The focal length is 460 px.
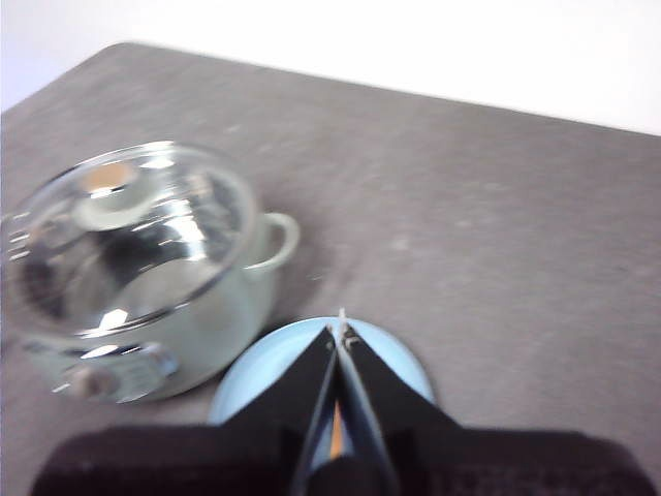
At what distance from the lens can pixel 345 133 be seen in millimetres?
738

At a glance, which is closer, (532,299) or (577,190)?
(532,299)

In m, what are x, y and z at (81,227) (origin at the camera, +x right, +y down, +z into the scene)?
(-0.267, -0.019, 0.485)

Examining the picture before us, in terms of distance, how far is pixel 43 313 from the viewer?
42.1 centimetres

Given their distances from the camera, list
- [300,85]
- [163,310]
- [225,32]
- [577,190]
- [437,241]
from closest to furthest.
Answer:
[163,310] → [437,241] → [577,190] → [300,85] → [225,32]

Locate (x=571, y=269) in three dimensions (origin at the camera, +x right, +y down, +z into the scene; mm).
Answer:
(268, 26, 539)

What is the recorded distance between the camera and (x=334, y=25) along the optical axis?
796 mm

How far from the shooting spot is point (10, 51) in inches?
47.65

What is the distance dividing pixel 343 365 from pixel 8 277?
42.4 centimetres

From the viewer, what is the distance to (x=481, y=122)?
2.412 feet

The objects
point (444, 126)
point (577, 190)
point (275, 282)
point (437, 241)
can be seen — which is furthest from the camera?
point (444, 126)

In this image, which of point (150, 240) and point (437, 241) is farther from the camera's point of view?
point (437, 241)

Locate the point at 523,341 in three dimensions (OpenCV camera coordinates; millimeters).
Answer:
(190, 98, 483)

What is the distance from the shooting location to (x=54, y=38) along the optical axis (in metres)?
1.115

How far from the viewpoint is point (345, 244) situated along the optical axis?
586 millimetres

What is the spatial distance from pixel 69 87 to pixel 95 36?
0.248 meters

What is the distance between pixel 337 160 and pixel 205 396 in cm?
38.5

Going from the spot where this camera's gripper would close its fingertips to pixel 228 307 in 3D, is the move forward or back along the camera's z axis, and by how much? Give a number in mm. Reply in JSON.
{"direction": "forward", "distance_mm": 283}

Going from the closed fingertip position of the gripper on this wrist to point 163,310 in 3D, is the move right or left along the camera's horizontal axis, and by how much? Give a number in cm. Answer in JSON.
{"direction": "left", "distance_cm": 14.0}

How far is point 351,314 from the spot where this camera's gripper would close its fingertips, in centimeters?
38.8

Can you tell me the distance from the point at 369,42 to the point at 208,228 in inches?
18.01

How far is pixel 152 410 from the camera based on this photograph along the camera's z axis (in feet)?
1.498

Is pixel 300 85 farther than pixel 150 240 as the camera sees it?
Yes

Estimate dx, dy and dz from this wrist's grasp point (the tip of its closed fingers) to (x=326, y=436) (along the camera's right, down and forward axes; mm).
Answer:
(-3, 19, -24)

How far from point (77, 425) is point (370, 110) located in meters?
0.601

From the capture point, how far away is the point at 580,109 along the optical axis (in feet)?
2.354

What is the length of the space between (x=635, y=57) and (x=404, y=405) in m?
0.736
